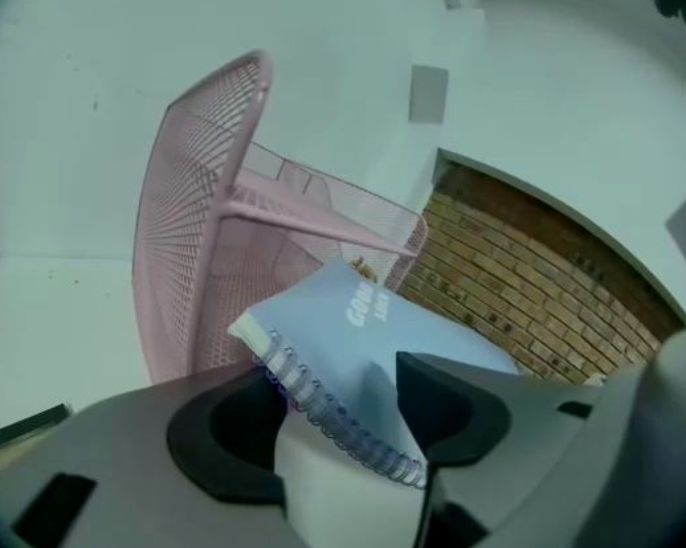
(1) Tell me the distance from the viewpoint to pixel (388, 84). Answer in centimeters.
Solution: 49 centimeters
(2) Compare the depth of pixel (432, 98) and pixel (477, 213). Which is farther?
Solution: pixel (477, 213)
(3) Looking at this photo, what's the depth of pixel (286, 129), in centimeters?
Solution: 37 centimeters
